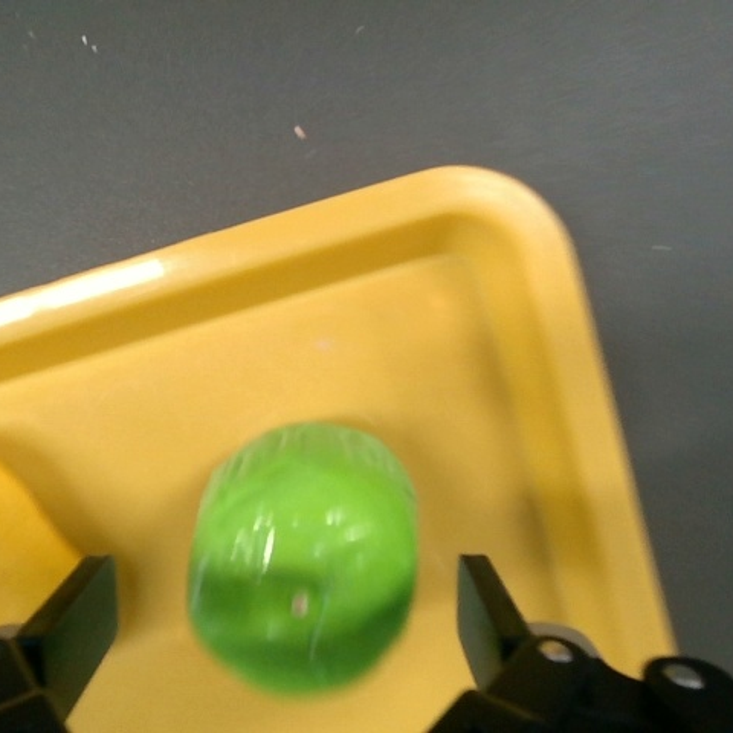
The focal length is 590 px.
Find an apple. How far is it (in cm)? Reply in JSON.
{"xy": [303, 558], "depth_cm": 15.0}
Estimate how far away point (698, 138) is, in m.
0.206
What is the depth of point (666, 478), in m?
0.213
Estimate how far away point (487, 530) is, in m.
0.211
